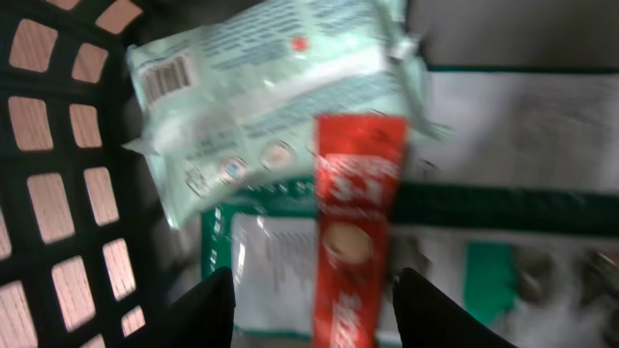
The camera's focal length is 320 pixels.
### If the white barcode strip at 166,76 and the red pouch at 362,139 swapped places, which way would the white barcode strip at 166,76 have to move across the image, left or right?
right

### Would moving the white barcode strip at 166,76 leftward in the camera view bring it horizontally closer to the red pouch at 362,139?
no

